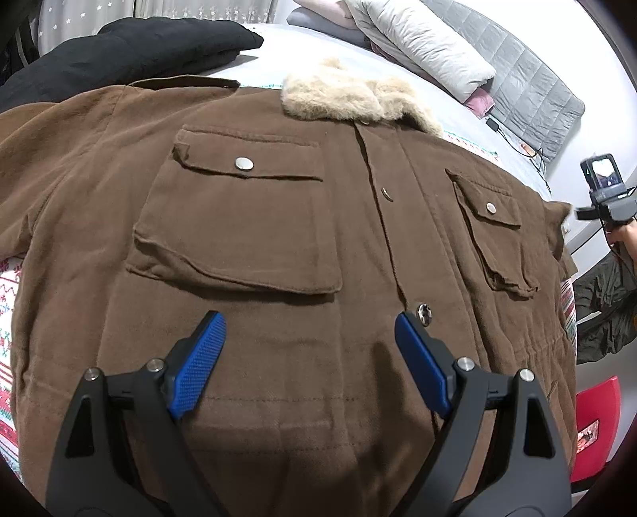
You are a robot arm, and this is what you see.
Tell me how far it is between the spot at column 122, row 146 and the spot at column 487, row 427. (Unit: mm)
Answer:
Somewhere around 345 millimetres.
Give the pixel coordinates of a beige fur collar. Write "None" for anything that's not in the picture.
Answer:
column 350, row 98
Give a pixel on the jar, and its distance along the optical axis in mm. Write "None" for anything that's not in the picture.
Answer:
None
